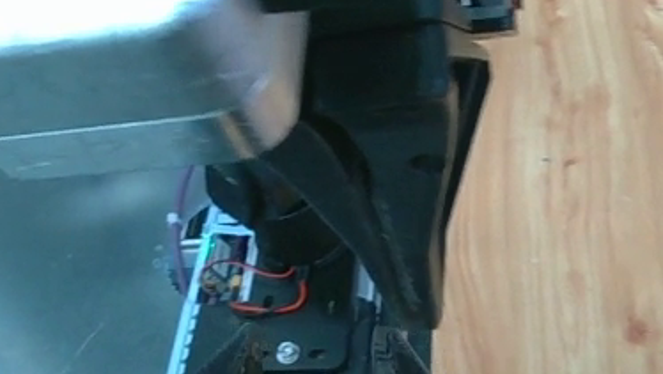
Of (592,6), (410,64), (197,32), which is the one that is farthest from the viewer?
(592,6)

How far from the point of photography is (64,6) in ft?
0.238

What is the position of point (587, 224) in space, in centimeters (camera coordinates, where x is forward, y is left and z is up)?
(47.1, -16.0, -2.3)

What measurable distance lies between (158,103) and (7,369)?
0.496 metres

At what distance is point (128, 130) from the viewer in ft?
0.280

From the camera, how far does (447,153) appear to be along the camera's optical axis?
0.521 ft

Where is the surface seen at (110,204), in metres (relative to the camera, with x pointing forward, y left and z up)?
(0.593, 0.170, -0.014)

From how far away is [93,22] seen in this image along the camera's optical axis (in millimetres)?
72

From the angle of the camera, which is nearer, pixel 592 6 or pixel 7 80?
pixel 7 80

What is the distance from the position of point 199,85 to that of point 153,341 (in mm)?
446

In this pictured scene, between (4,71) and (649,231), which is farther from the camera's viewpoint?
(649,231)

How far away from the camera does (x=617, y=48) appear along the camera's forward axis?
0.562 meters

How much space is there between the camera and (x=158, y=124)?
0.084 m

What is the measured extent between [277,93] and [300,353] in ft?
1.283

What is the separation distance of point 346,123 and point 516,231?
1.180 feet

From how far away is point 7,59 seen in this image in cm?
7.6

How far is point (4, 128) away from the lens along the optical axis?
0.087m

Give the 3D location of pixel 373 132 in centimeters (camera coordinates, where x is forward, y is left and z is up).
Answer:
(14.9, -0.8, 1.0)

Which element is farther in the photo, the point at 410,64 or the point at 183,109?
the point at 410,64

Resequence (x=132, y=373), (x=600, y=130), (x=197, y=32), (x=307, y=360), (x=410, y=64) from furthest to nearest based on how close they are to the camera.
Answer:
1. (x=600, y=130)
2. (x=132, y=373)
3. (x=307, y=360)
4. (x=410, y=64)
5. (x=197, y=32)

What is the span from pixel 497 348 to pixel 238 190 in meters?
0.173

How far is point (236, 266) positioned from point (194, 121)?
0.442m

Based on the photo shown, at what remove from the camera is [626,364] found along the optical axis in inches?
15.98
